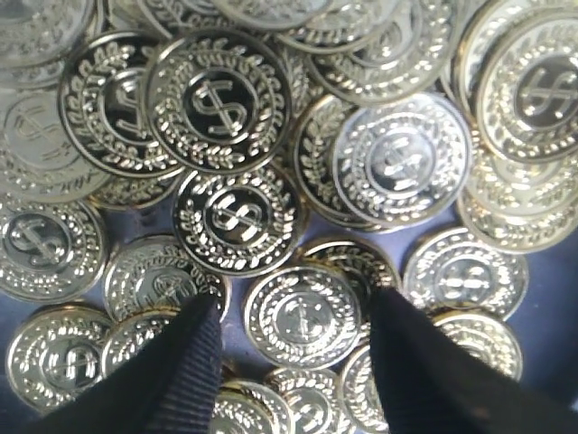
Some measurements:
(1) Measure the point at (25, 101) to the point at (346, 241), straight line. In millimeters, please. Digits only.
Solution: 81
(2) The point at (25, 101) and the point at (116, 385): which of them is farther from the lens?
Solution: point at (25, 101)
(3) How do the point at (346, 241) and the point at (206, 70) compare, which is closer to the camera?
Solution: point at (206, 70)
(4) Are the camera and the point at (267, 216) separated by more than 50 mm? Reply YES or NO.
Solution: YES
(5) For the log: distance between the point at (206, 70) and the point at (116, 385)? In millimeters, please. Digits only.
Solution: 63
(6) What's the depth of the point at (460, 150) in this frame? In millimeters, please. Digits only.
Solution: 105
